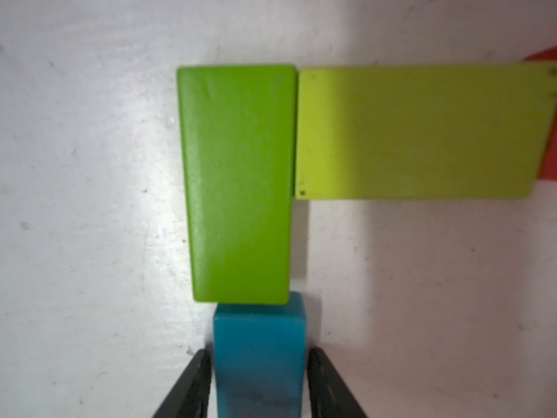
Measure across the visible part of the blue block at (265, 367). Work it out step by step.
Actual size ≈ 2.9 cm
Endpoints: (214, 367), (304, 367)
Apparent size = 304 - 214 = 90 px
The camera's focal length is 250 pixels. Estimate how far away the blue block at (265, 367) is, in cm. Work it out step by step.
Depth = focal length · actual size / apparent size = 250 · 2.9 / 90 = 8.1 cm
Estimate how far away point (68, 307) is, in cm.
9.4
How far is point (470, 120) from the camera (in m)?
0.061
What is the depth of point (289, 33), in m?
0.068
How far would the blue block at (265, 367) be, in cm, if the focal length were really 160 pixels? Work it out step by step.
Depth = focal length · actual size / apparent size = 160 · 2.9 / 90 = 5.2 cm
